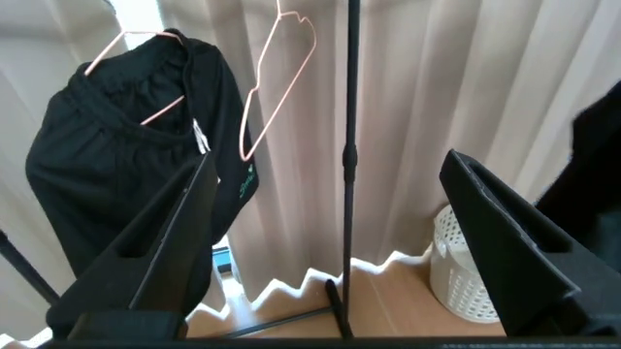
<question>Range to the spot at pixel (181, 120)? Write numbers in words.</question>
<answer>Fifty-nine centimetres</answer>
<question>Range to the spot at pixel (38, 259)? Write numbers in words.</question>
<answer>Ninety-five centimetres</answer>
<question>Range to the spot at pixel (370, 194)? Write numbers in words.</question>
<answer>One hundred seventeen centimetres</answer>
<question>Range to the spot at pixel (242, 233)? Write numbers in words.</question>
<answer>One hundred six centimetres</answer>
